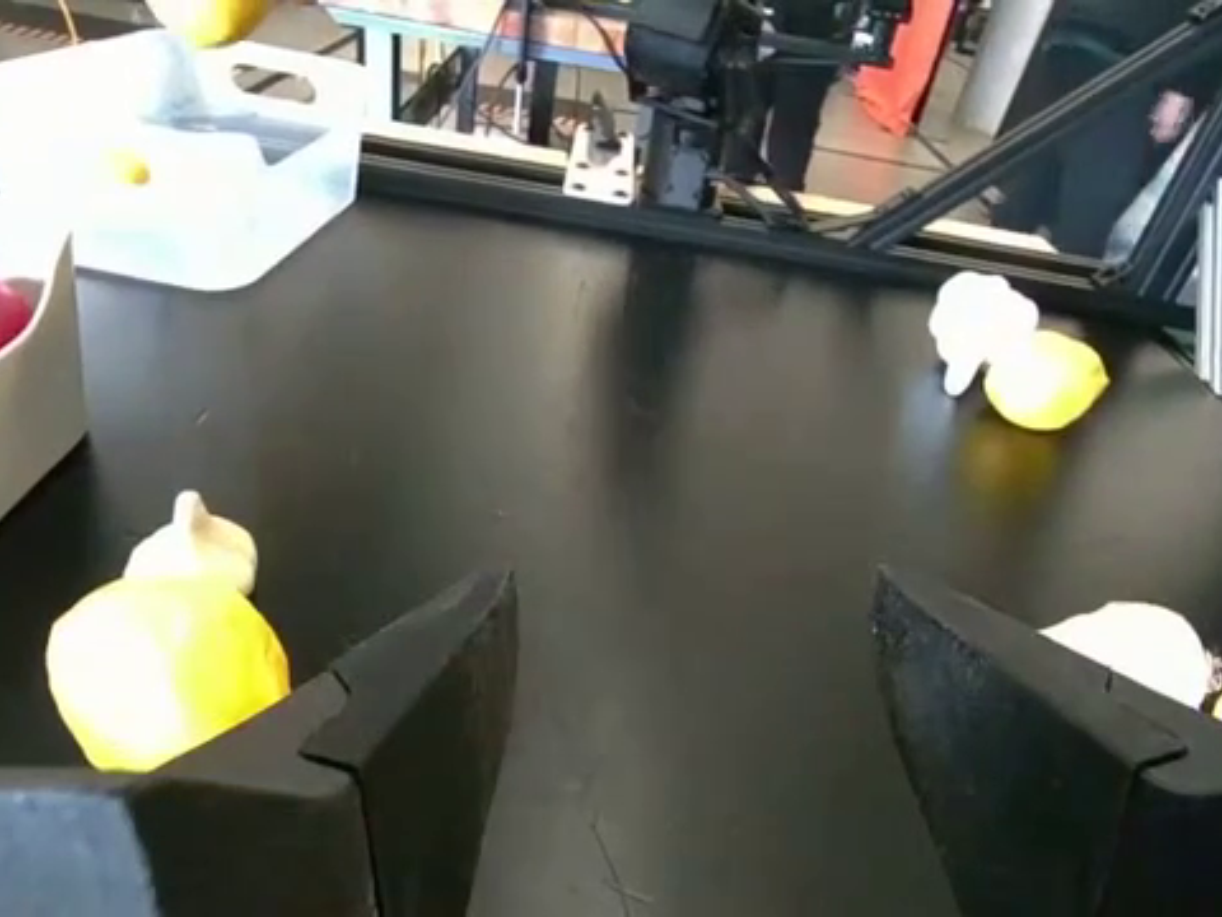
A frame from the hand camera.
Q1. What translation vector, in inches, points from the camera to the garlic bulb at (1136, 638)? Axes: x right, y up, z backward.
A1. (6.6, -2.2, -10.7)

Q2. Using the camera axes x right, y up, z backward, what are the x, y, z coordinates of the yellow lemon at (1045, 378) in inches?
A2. (8.4, 1.8, -16.7)

